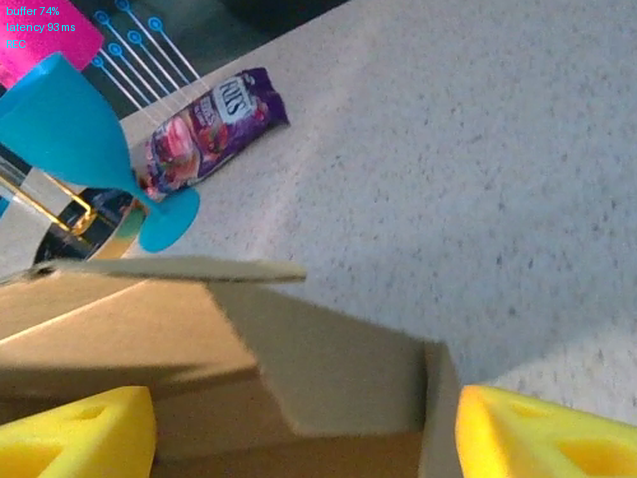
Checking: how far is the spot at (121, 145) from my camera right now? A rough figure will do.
Around 40 cm
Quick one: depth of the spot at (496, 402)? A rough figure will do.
Around 8 cm
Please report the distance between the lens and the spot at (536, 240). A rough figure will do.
Around 26 cm
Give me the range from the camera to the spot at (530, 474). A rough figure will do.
Around 7 cm
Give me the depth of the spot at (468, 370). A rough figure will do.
Around 24 cm
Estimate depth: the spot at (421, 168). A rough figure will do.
Around 34 cm
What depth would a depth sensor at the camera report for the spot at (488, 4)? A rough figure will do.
Around 41 cm
